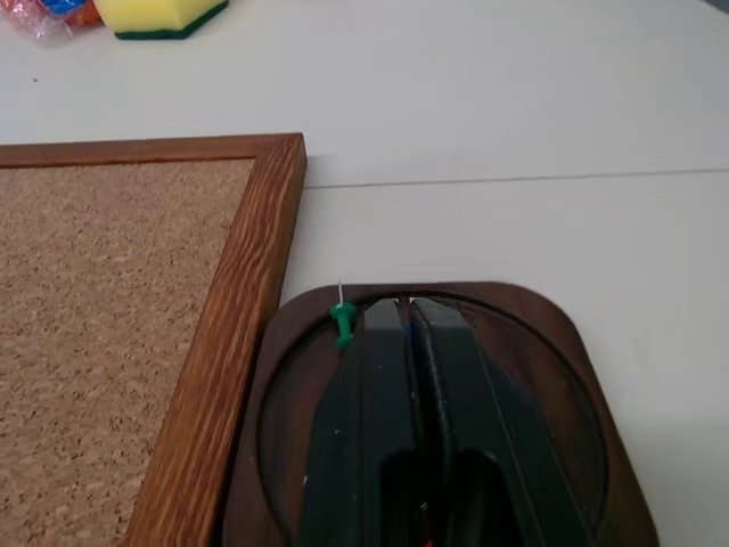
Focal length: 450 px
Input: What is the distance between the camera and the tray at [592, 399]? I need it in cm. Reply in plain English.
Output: 11.1 cm.
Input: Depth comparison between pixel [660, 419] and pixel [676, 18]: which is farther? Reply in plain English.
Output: It would be pixel [676, 18].
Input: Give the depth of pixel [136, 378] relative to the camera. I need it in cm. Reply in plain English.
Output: Close to 12.3 cm.
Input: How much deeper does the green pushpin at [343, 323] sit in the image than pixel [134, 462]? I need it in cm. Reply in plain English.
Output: 2.4 cm, approximately.
